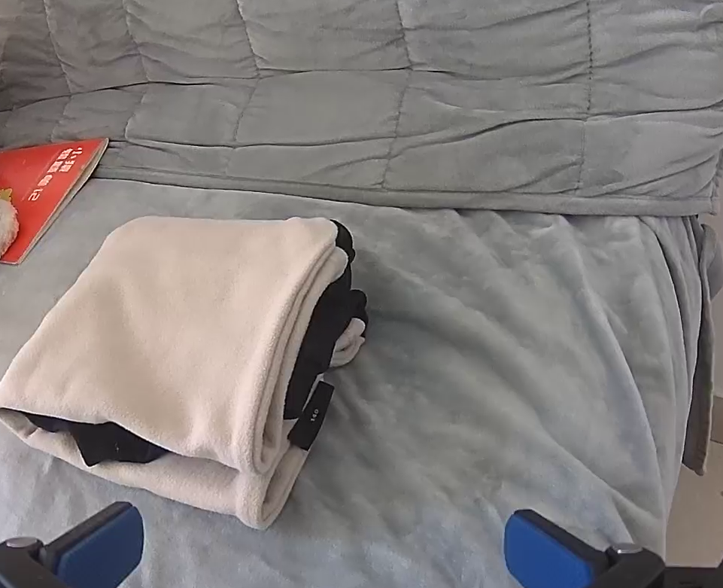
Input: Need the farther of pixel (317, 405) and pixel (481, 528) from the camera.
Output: Comparing how far pixel (317, 405) and pixel (481, 528) are from the camera, the farther is pixel (317, 405).
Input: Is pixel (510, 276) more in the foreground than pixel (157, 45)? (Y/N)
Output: Y
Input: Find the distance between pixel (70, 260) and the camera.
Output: The distance from the camera to pixel (70, 260) is 42.8 cm.
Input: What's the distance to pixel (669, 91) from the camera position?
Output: The camera sees pixel (669, 91) at a depth of 33.0 cm.
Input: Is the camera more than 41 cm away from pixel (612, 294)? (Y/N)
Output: N
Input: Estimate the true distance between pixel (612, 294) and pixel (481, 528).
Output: From pixel (612, 294) to pixel (481, 528) it is 16.8 cm.
